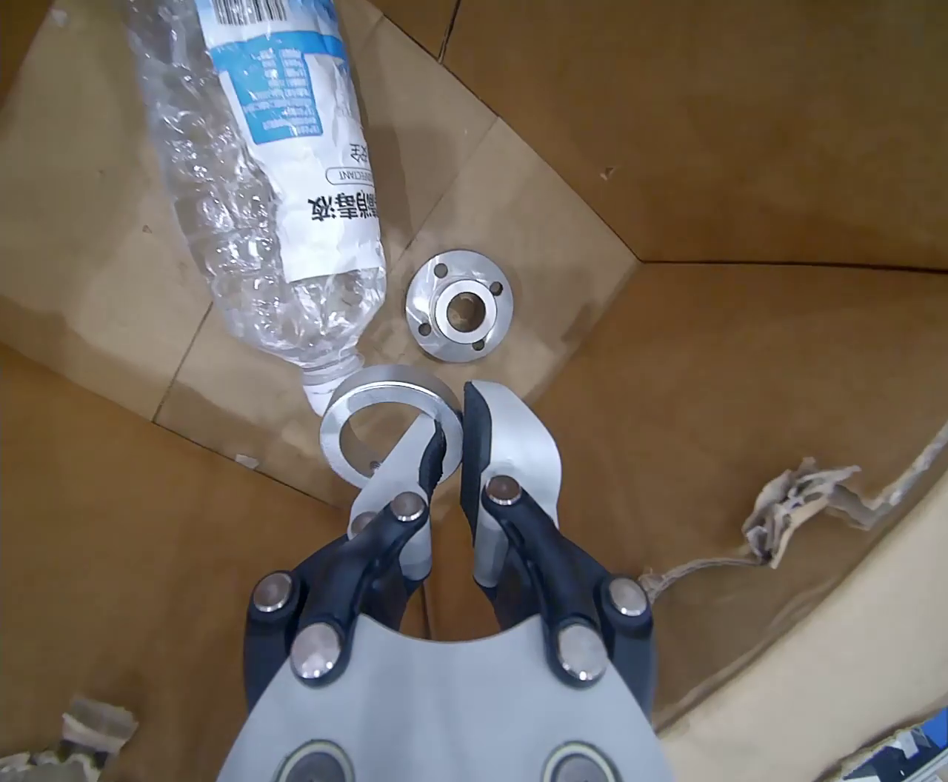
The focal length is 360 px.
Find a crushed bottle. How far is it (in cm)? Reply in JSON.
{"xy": [252, 185], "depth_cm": 12.2}
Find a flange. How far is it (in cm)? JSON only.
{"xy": [459, 303], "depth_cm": 19.7}
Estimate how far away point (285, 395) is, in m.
0.198
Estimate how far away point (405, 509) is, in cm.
8.3
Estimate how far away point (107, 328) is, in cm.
16.9
